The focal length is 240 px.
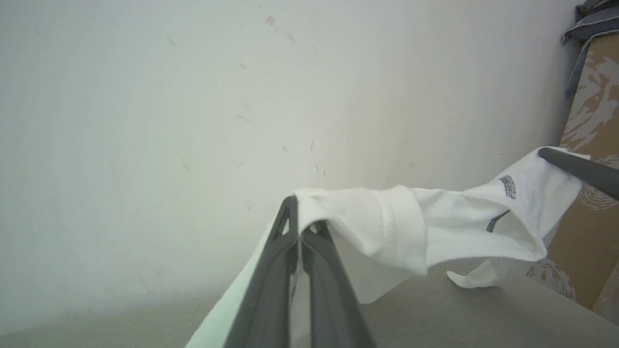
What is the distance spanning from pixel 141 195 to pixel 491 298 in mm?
700

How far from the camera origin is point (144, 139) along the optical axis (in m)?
0.429

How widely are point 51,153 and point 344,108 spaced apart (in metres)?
0.552

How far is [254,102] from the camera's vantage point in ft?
1.566

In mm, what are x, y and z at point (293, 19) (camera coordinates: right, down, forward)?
(-27, -299, 471)

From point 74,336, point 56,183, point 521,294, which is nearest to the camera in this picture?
point 74,336

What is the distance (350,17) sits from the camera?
0.510m

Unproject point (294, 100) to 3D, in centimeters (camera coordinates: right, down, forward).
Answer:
(-2.8, -14.4, 50.4)

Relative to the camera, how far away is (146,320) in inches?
14.96

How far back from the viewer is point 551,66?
0.781 m

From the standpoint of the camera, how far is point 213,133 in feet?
1.527

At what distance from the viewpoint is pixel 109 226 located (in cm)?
44.5

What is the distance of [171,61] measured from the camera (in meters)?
0.416

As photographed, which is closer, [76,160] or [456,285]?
[76,160]

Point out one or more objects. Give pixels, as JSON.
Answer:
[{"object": "brown patterned panel", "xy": [593, 120]}]

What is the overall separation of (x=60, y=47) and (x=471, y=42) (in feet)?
2.965

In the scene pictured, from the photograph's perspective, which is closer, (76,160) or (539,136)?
(76,160)

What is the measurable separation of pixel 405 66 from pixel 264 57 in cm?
34.3
